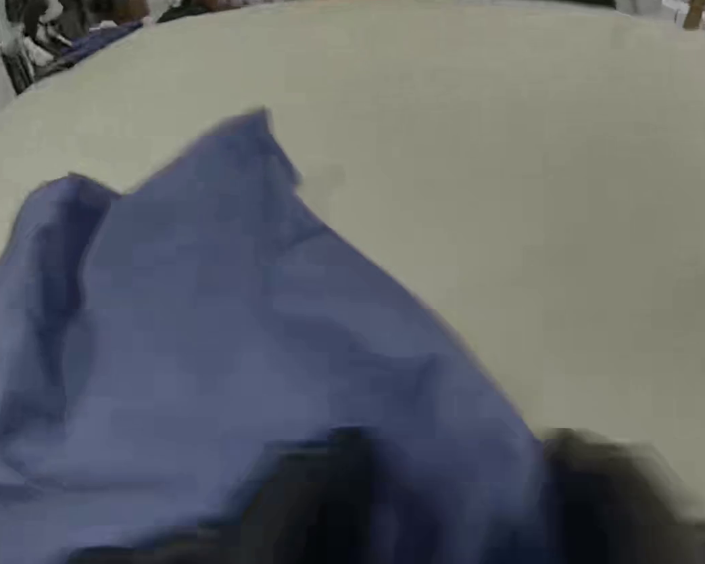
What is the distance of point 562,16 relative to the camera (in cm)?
40.2

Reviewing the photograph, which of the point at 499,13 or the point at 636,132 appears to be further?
the point at 499,13

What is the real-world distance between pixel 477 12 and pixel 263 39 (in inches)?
11.83

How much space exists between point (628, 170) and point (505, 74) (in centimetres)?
15.3

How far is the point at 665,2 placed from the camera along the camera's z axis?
0.583m

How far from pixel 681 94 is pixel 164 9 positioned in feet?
13.357

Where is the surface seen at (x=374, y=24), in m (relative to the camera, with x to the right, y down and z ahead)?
(0.010, -0.342, 0.442)

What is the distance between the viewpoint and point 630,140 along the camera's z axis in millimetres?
189

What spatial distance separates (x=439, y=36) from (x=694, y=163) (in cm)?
30.8

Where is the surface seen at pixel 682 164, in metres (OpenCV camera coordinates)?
(0.200, -0.074, 0.168)

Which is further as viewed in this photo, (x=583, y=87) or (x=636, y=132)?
(x=583, y=87)

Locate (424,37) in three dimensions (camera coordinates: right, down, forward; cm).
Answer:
(6.5, -27.0, 36.5)

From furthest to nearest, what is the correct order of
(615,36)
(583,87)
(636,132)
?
(615,36) > (583,87) > (636,132)

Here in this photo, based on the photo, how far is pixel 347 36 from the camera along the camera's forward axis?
40.6 centimetres

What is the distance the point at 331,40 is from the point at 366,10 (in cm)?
18.5

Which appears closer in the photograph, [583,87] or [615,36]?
[583,87]

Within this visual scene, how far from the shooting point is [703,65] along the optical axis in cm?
27.0

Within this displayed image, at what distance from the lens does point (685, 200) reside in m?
0.151

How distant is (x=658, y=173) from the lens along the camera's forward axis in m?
0.167

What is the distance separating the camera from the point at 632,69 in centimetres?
25.9

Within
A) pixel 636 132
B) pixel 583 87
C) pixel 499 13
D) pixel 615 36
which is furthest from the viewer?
pixel 499 13

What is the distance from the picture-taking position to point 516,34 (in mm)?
344

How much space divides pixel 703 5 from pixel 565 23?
0.776 metres
